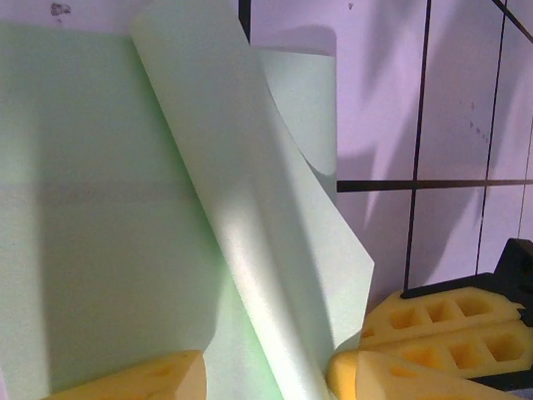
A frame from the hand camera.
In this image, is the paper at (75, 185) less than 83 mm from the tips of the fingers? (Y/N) Y
